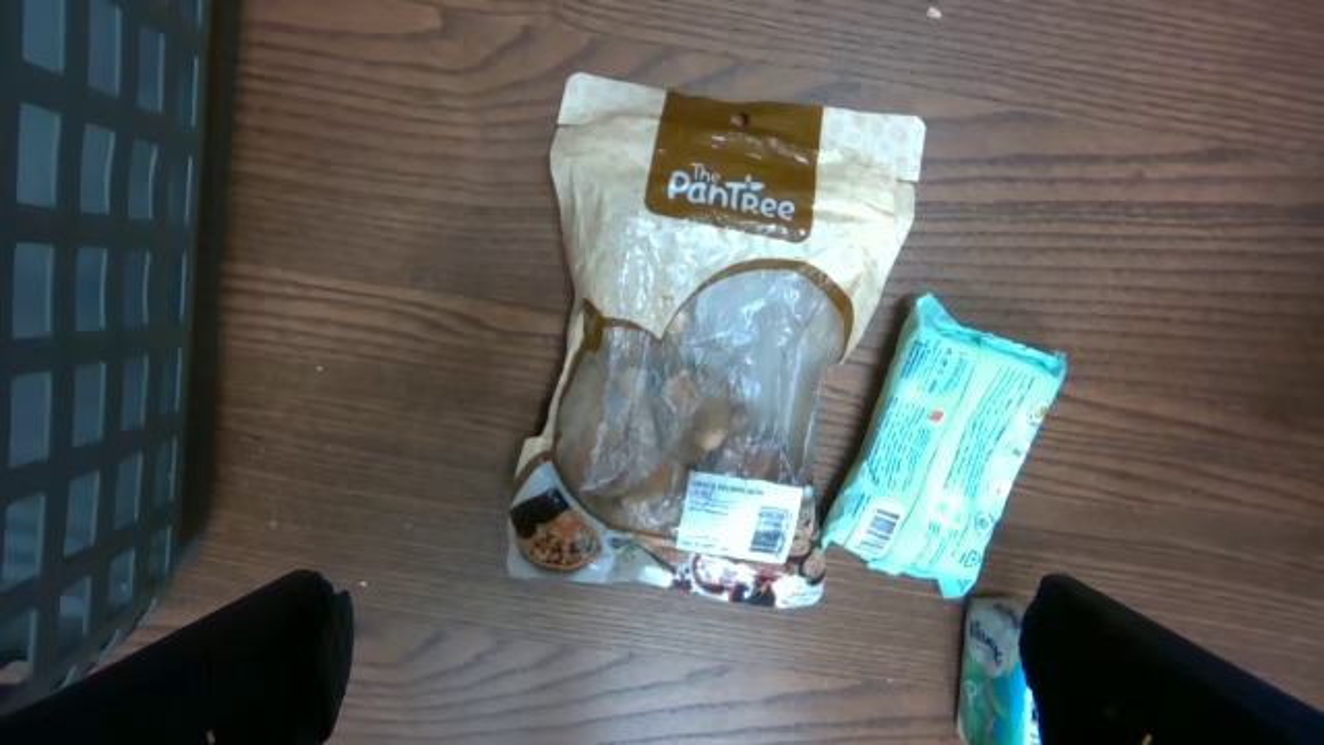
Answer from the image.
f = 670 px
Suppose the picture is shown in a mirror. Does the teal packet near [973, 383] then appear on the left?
yes
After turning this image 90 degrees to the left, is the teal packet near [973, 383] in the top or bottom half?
top
